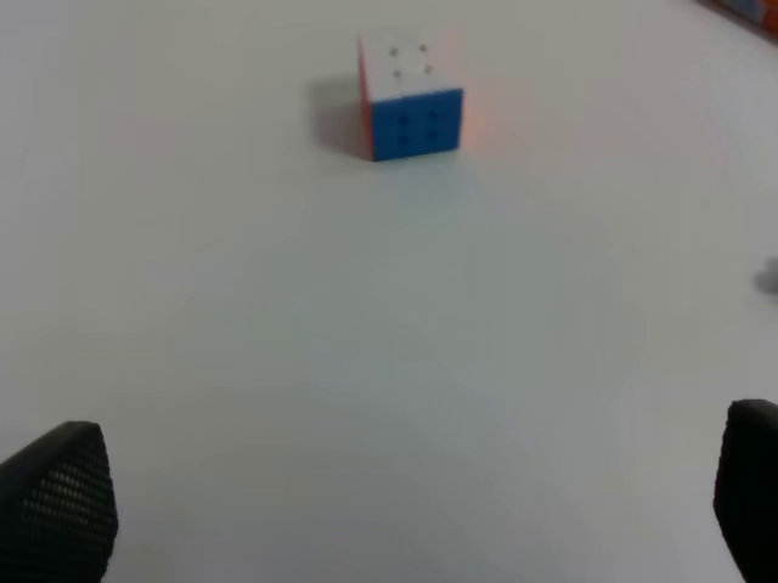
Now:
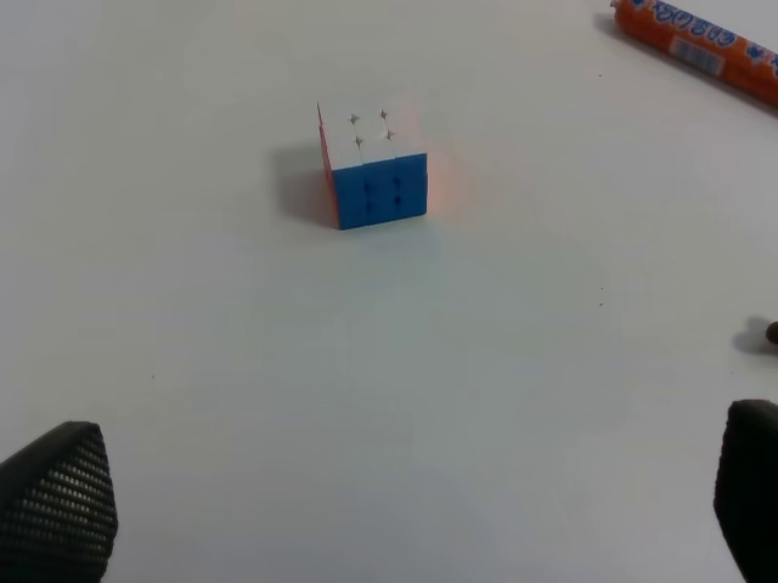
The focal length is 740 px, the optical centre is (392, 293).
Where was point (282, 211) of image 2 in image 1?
[318, 142]
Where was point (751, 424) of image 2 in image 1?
on the gripper
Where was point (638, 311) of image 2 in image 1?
[663, 252]
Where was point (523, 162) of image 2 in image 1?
[558, 101]
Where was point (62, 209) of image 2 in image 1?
[106, 131]
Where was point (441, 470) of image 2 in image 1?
[464, 394]
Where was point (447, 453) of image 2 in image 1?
[471, 378]
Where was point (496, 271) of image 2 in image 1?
[526, 208]
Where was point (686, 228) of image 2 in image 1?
[716, 173]
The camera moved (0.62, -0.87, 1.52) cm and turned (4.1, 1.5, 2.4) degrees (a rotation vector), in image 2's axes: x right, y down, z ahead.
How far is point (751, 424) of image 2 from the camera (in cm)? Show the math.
Match in image 1: it moves with the camera, so can't triangulate
Depth ≈ 11.2 cm
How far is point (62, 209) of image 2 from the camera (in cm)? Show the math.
Match in image 1: (106, 131)
Lens distortion: small
With the camera's turn undone = (106, 131) rotated by (-4.1, -1.5, -2.4) degrees = (82, 197)
Shift in x = 82 − 62 = 20 px
Pixels from centre = 82 − 392 = -310 px
Depth = (focal length × move right − pixels from centre × move ahead) / shift = (740 × 0.62 − (-310) × 1.52) / 20 = (458.8 − (-471.2)) / 20 = 930 / 20 = 46.5 cm
